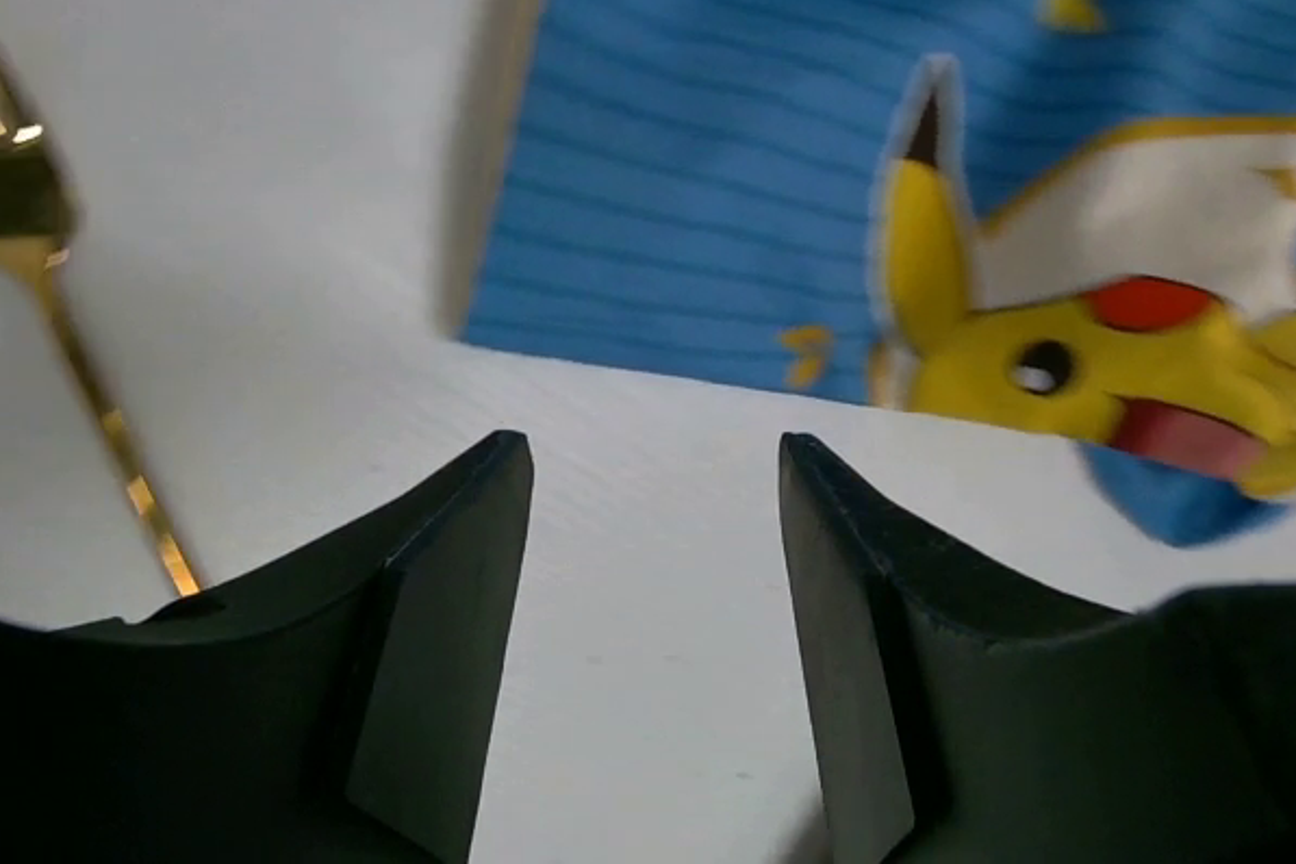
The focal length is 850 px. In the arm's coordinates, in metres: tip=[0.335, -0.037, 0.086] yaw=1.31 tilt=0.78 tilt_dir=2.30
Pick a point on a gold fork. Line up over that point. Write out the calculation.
Gold fork: at (29, 211)
Where the gripper would land: (515, 352)
Gap right in the picture ≈ -0.094 m
Gap up in the picture ≈ 0.040 m
Picture right, in the arm's axes = (cos(yaw), sin(yaw)) = (cos(1.31), sin(1.31)) = (0.258, 0.966)
Picture up, in the arm's axes = (-sin(yaw), cos(yaw)) = (-0.966, 0.258)
Move = gap right × picture right + gap up × picture up = -0.094 × (0.258, 0.966) + 0.040 × (-0.966, 0.258) = (-0.063, -0.080) m
New position = tip + move = (0.335, -0.037) + (-0.063, -0.080) = (0.272, -0.117) m
Distance to move = √((-0.063)² + (-0.080)²) = 0.102 m
Lined up before moving (within 0.02 m)? 0.102 ≥ 0.02, so no
